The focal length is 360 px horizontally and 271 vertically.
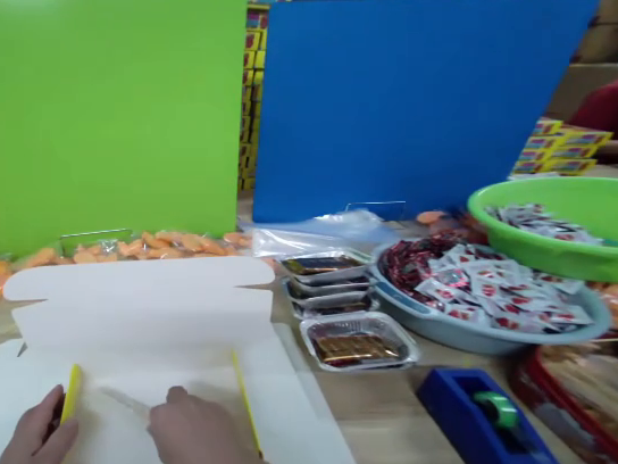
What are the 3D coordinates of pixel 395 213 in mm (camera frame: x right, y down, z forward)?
(208, -64, 1055)

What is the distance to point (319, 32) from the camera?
0.665m

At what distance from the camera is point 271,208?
0.908 metres

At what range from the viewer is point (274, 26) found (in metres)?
0.634

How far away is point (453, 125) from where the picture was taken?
3.012 feet

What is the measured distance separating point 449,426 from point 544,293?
11.90 inches

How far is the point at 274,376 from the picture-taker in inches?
18.16

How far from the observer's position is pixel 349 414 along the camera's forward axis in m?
0.478

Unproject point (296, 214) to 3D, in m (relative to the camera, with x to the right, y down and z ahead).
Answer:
(-0.038, -0.058, 0.950)

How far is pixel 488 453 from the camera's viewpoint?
431 millimetres

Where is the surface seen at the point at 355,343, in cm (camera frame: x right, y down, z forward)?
(5.3, 19.4, 52.3)

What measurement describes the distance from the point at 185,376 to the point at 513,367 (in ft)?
1.430

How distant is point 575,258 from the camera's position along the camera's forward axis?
0.657m

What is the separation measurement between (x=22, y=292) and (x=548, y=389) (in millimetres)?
595

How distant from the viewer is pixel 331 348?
514 mm
